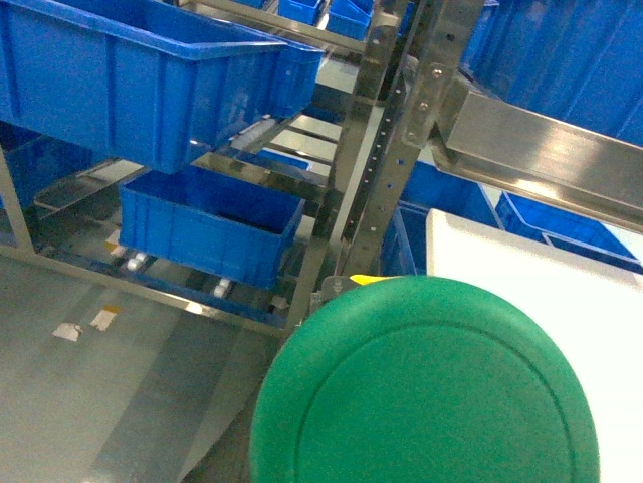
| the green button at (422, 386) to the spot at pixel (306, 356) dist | 2.3cm |
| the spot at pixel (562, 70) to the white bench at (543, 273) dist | 26.6cm |
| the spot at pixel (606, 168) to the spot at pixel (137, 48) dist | 57.0cm |
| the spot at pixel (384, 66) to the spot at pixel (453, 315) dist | 61.2cm |
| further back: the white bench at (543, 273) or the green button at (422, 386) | The white bench |
